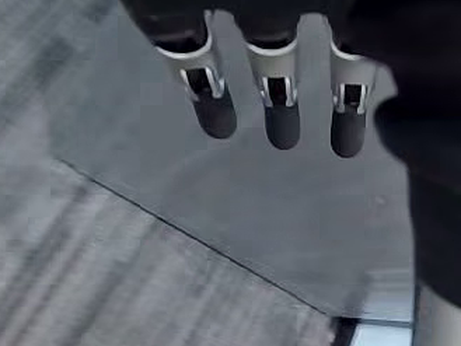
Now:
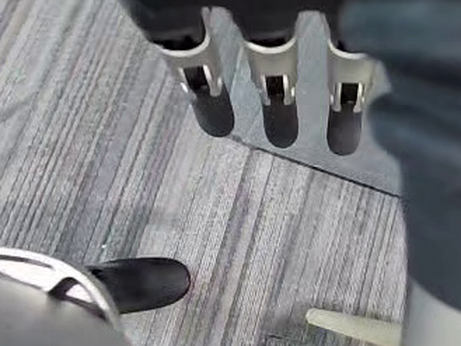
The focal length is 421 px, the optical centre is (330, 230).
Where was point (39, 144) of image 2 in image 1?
out of view
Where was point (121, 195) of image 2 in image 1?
out of view
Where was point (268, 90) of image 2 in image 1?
on the gripper
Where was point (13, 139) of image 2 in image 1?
out of view
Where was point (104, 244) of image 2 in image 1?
out of view
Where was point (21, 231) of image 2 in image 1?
out of view
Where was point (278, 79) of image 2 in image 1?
on the gripper
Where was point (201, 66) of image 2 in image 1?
on the gripper
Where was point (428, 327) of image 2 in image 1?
on the gripper
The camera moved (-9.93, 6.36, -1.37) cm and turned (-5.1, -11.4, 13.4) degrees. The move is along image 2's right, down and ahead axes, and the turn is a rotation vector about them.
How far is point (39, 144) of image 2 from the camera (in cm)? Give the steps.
Match in image 1: out of view, so can't triangulate
Depth by eye ≈ 52.5 cm
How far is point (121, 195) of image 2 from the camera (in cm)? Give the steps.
Match in image 1: out of view, so can't triangulate
Depth by eye ≈ 55.0 cm
